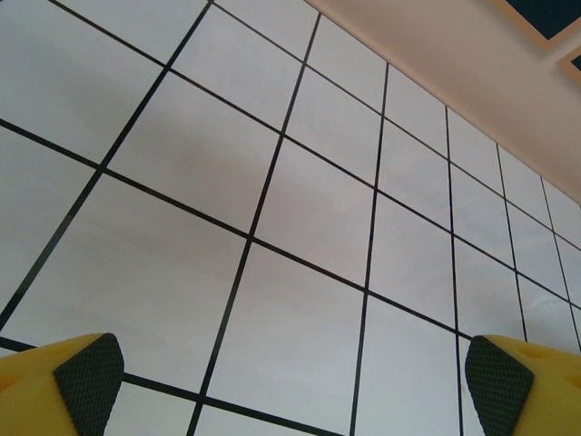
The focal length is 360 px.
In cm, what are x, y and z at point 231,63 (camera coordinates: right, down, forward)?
(-4.8, -13.1, 29.9)

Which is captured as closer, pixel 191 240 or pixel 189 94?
pixel 191 240

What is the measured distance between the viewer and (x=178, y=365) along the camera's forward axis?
188 mm

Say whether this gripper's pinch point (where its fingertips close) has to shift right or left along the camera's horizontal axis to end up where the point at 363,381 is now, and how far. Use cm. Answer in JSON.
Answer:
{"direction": "right", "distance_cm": 4.9}

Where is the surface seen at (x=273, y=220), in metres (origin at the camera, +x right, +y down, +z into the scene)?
(-0.011, 0.000, 0.256)

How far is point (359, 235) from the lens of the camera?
292mm

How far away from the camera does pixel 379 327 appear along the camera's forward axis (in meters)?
0.264

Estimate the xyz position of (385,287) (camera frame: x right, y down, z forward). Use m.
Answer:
(0.076, 0.053, 0.284)

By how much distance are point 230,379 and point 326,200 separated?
0.152 meters

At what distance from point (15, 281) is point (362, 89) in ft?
1.122

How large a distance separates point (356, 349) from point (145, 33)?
0.276 meters

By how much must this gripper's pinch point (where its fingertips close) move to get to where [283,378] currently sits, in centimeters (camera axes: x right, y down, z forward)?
(-0.4, 6.0, 12.0)

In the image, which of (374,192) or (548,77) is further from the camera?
(548,77)

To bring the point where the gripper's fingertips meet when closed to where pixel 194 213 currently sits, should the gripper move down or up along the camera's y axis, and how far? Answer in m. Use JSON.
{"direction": "up", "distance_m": 0.038}

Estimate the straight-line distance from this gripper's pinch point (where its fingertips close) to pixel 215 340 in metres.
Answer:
0.122

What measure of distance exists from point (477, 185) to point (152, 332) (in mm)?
389

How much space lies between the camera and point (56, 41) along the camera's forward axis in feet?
0.747

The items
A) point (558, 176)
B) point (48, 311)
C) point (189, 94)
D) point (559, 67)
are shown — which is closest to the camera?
point (48, 311)

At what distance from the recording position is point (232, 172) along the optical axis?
0.255m

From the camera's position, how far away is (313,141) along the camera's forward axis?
1.017ft

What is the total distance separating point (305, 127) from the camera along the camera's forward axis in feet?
1.023

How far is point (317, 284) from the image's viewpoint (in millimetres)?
252

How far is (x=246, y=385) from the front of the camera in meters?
0.201

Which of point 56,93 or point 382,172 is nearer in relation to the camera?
point 56,93

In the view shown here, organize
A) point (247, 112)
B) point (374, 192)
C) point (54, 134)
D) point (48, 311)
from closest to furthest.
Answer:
1. point (48, 311)
2. point (54, 134)
3. point (247, 112)
4. point (374, 192)

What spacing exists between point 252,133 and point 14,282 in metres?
0.179

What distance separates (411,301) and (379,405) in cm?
8.8
